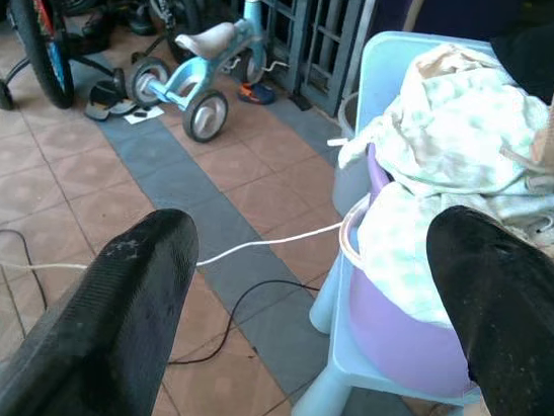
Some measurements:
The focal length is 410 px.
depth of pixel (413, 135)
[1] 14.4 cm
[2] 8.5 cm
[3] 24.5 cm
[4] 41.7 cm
[4] 41.7 cm
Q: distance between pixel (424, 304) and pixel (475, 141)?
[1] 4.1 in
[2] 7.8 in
[2] 7.8 in
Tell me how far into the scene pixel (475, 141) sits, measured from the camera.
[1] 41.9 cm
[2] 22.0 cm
[1] 41.9 cm
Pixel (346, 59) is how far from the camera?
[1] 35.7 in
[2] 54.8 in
[2] 54.8 in
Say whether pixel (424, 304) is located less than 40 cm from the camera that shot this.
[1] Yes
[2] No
[1] Yes
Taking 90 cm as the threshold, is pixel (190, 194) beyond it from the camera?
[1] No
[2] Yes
[2] Yes
